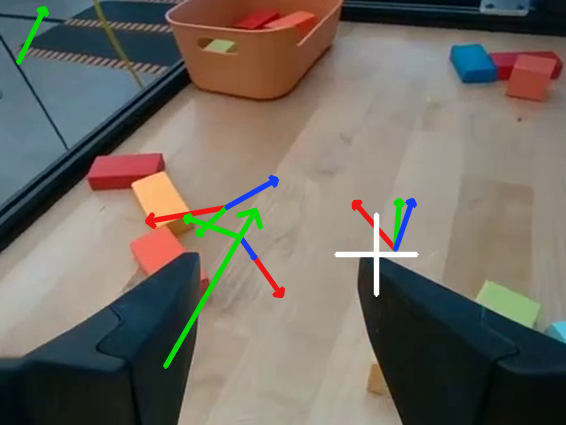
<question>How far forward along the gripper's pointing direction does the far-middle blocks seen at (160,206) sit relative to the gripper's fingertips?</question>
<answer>around 20.4 cm</answer>
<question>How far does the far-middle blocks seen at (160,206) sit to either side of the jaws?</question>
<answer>7.0 cm to the left</answer>
